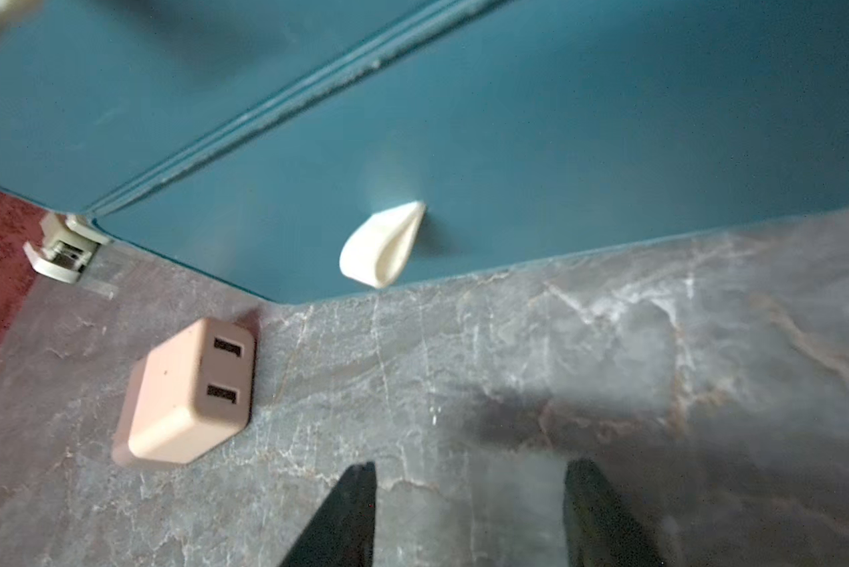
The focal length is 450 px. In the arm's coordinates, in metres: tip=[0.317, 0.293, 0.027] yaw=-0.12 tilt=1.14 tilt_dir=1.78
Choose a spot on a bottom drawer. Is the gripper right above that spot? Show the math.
Bottom drawer: pixel (594, 138)
Where the gripper would land: (505, 497)
Gap right in the image ≈ 0.046 m
Gap up in the image ≈ 0.050 m
Image right, in the arm's axes = (cos(yaw), sin(yaw)) = (cos(-0.12), sin(-0.12)) = (0.993, -0.120)
Image up, in the arm's axes = (-sin(yaw), cos(yaw)) = (0.120, 0.993)
Move = gap right × image right + gap up × image up = 0.046 × (0.993, -0.120) + 0.050 × (0.120, 0.993) = (0.052, 0.044) m
New position = tip + move = (0.317, 0.293) + (0.052, 0.044) = (0.369, 0.337) m
Distance to move = √(0.052² + 0.044²) = 0.068 m
Lined up (within 0.02 m)? 0.068 ≥ 0.02, so no
